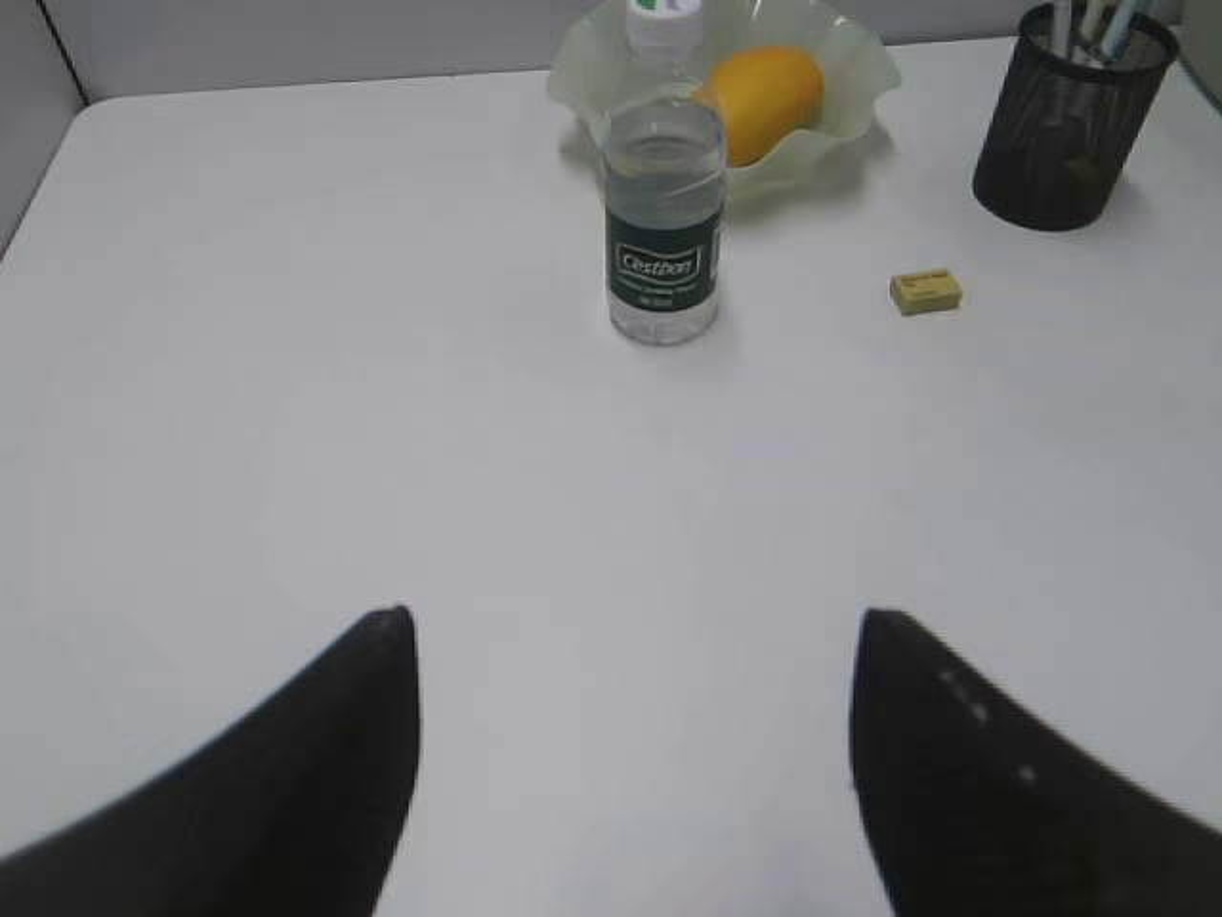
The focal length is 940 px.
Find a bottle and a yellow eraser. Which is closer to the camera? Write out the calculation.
Bottle: pixel (663, 144), depth ≈ 40.6 cm
Yellow eraser: pixel (930, 291), depth ≈ 49.6 cm
Comparison: 40.6 < 49.6
Closer to the camera: bottle
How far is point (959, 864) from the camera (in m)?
0.086
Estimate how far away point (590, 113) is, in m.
0.564
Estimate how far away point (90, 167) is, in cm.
61.0
